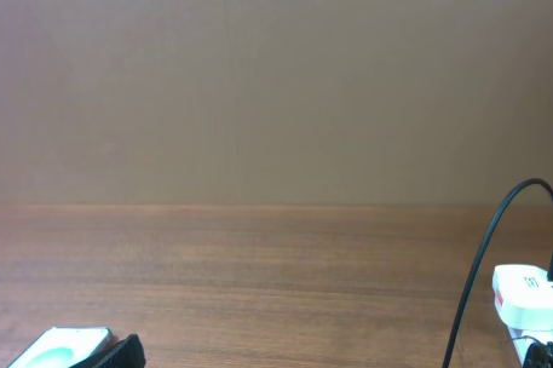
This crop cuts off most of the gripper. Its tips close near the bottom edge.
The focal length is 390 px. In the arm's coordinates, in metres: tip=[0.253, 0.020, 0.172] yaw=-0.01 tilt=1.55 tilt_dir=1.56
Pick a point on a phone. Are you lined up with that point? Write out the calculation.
Phone: at (64, 345)
Going straight down, the gripper lands: below the picture
Offset right in the picture ≈ -0.257 m
Offset up in the picture ≈ 0.200 m
Picture right, in the arm's axes = (cos(yaw), sin(yaw)) = (cos(-0.01), sin(-0.01)) = (1.000, -0.010)
Picture up, in the arm's axes = (-sin(yaw), cos(yaw)) = (0.010, 1.000)
Move = offset right × picture right + offset up × picture up = -0.257 × (1.000, -0.010) + 0.200 × (0.010, 1.000) = (-0.255, 0.203) m
Target = tip + move = (0.253, 0.020) + (-0.255, 0.203) = (-0.002, 0.223) m
Length of the move = √((-0.255)² + 0.203²) = 0.326 m
Lined up (within 0.02 m)? 0.326 ≥ 0.02, so no
